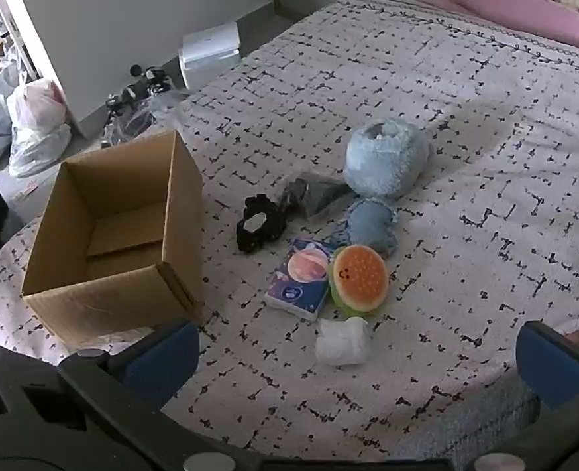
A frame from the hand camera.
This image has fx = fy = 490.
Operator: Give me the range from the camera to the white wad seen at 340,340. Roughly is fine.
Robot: 0.39 meters
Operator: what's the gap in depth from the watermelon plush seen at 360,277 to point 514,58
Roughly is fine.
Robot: 0.21 meters
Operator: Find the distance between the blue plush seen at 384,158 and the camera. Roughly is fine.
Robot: 0.48 meters
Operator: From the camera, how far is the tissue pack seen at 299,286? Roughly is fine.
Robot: 0.44 meters
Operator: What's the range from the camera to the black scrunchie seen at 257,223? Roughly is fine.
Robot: 0.52 meters
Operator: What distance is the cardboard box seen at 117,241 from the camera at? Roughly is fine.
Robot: 0.57 meters
